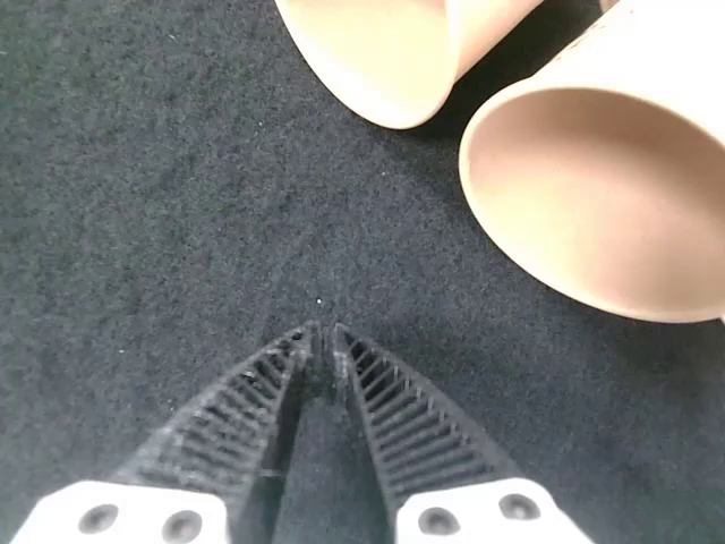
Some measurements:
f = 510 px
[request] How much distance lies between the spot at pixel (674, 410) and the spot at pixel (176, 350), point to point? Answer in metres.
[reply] ~0.148 m
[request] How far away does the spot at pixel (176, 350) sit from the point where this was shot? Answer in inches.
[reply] ~5.8 in
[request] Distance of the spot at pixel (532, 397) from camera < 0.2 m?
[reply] yes
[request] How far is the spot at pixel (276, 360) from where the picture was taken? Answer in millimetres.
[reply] ~115 mm
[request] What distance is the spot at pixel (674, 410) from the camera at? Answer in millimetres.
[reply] ~154 mm
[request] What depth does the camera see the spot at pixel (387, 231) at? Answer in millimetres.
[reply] ~159 mm
